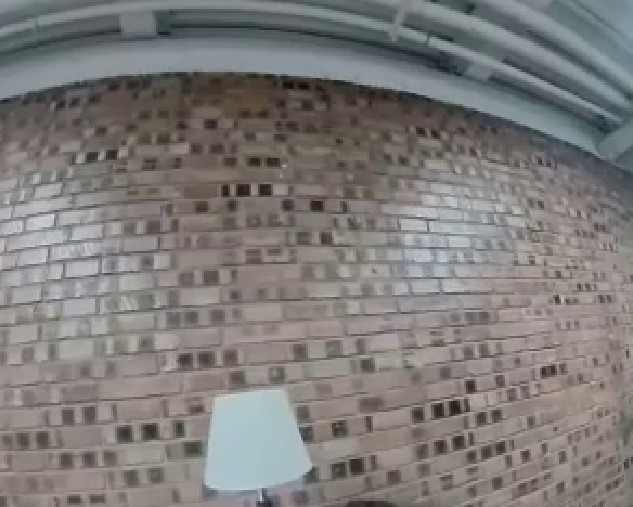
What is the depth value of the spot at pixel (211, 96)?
1.29 m
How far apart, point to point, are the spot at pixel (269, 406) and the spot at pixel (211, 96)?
1.20 m
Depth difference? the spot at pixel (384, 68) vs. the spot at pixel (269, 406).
1.01 m
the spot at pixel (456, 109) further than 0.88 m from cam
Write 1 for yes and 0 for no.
1
